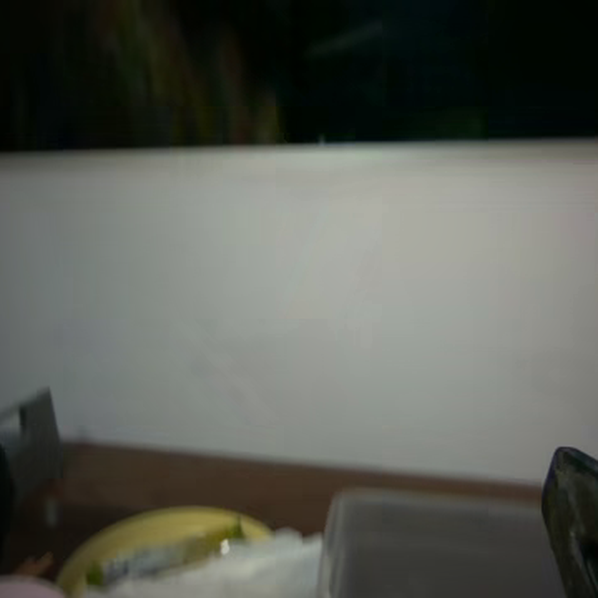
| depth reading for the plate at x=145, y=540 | 0.482 m |
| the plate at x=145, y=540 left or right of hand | left |
